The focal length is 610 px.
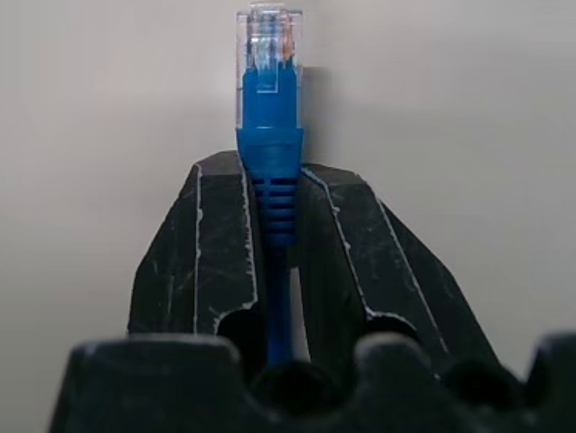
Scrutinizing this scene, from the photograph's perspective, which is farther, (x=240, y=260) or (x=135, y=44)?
(x=135, y=44)

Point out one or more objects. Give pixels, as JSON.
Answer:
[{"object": "blue cable", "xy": [271, 127]}]

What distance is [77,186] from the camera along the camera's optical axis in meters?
0.104

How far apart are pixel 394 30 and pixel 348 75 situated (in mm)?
14

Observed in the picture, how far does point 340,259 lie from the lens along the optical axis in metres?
0.071

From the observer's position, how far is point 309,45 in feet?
0.362

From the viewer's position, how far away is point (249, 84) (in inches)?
4.28

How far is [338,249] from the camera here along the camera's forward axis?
0.239ft

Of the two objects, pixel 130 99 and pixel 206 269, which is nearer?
pixel 206 269

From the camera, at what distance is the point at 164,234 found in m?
0.086

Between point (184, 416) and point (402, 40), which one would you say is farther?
point (402, 40)

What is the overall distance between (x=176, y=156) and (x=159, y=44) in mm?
23

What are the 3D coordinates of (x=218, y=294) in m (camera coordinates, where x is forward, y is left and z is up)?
(0.064, 0.007, -0.008)

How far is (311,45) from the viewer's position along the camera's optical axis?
0.362 ft

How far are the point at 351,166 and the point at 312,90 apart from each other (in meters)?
0.016

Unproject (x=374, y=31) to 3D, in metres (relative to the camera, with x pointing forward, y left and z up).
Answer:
(0.113, -0.016, 0.034)

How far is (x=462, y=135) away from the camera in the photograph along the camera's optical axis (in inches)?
4.32
